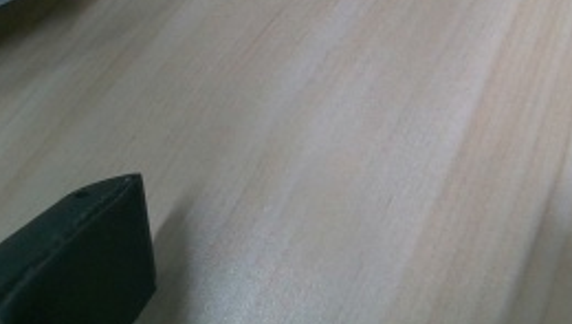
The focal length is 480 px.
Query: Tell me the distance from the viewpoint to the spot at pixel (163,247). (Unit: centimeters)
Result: 10.5 centimeters or so.
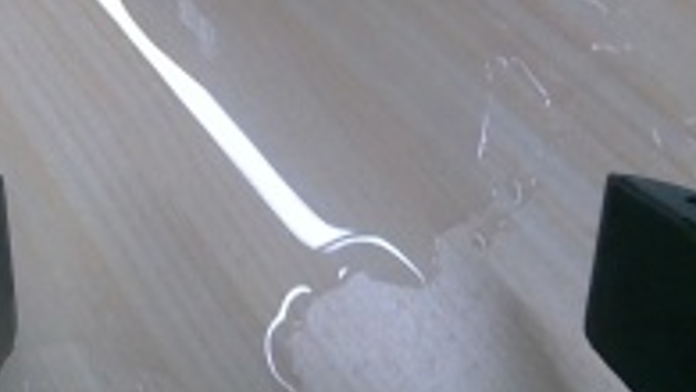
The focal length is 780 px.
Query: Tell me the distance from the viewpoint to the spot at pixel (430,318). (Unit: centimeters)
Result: 12.6 centimeters or so.
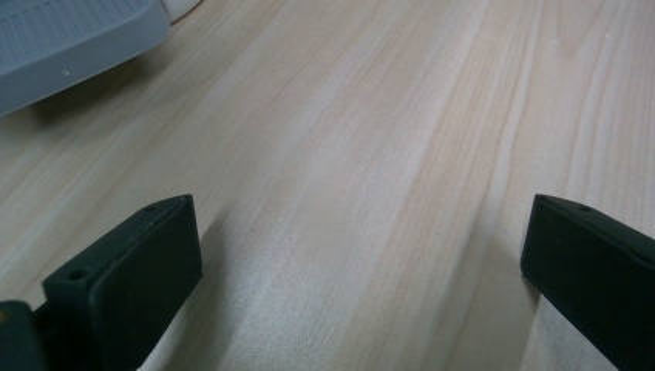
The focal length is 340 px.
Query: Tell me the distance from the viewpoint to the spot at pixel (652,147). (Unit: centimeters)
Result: 12.0 centimeters or so.
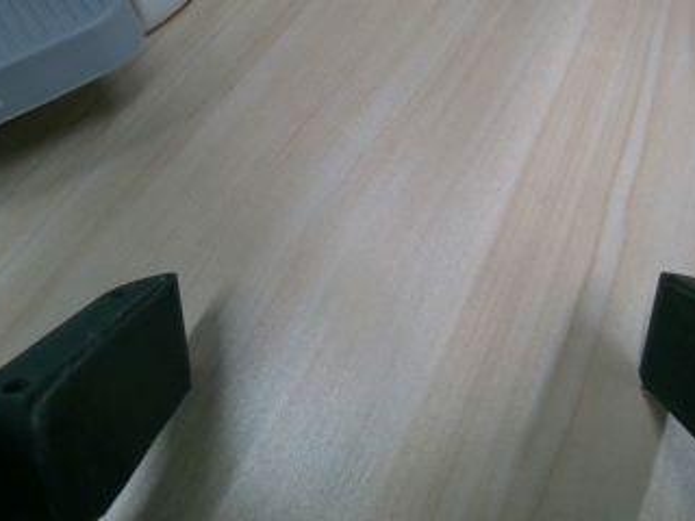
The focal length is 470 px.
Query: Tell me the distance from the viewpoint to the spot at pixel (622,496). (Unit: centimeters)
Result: 8.7 centimeters or so.
